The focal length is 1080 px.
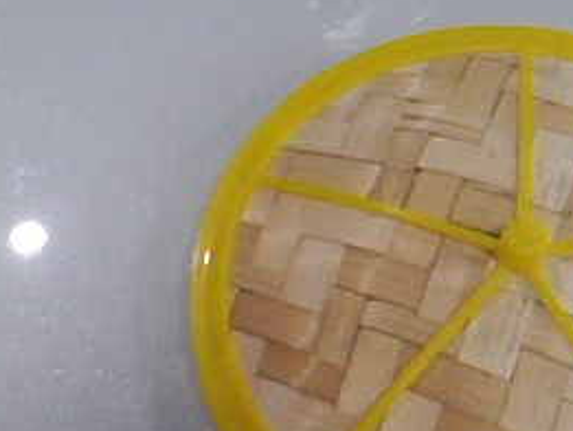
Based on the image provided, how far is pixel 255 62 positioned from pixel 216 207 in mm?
82

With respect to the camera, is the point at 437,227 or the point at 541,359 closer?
the point at 541,359

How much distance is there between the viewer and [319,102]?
405mm

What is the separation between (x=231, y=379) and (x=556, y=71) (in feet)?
0.547

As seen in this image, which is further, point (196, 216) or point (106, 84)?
point (106, 84)

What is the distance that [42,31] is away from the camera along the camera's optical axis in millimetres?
456

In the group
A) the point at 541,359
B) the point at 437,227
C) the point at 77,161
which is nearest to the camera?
the point at 541,359

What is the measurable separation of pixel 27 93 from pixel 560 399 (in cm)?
24.3

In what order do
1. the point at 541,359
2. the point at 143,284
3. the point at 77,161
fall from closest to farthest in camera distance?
the point at 541,359 < the point at 143,284 < the point at 77,161

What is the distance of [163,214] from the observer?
41.0cm

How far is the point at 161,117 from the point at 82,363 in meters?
0.107

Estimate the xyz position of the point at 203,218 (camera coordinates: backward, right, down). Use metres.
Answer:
(-0.386, -0.030, 0.001)

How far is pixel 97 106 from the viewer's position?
43.6 cm

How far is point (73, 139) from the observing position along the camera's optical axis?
428 mm

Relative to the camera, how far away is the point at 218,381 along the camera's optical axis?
14.02 inches

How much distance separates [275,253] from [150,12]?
0.468 feet

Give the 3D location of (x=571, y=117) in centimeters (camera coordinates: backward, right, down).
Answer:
(-38.7, 10.2, -3.5)

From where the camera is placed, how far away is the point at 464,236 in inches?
13.93

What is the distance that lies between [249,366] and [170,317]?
4.7 cm

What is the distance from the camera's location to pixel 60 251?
40.4 cm

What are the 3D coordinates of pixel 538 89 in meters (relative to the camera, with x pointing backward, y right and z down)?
(-0.396, 0.092, -0.046)

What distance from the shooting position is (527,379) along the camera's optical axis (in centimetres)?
33.3
